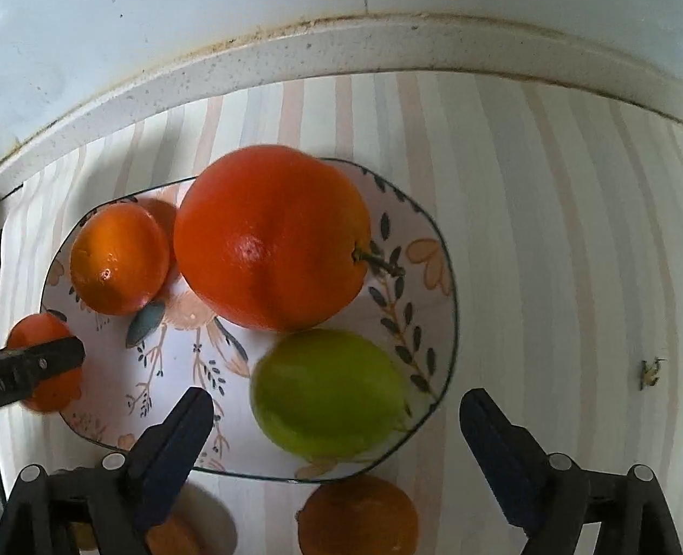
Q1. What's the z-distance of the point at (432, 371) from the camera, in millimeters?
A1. I'd estimate 134 mm.

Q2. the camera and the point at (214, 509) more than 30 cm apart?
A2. No.

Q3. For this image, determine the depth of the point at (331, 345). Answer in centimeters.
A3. It's 11.5 cm away.

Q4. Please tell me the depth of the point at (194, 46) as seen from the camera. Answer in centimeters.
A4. I'd say 18.3 cm.

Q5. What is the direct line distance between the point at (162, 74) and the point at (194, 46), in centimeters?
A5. Around 3.2 cm.

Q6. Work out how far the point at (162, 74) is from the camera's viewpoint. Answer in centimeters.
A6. The point at (162, 74) sits about 19.1 cm away.

